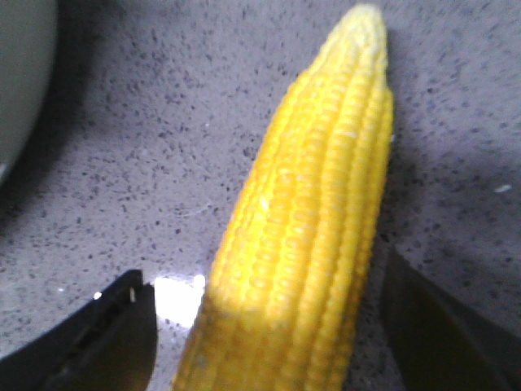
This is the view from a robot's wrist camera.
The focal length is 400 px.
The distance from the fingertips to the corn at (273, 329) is 9 mm.
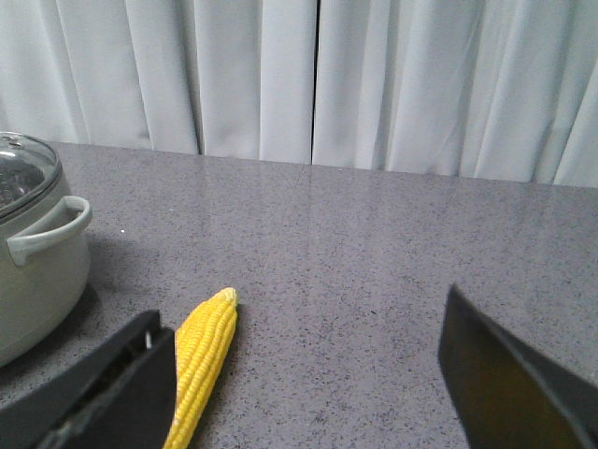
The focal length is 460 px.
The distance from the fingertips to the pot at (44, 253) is 324 mm.
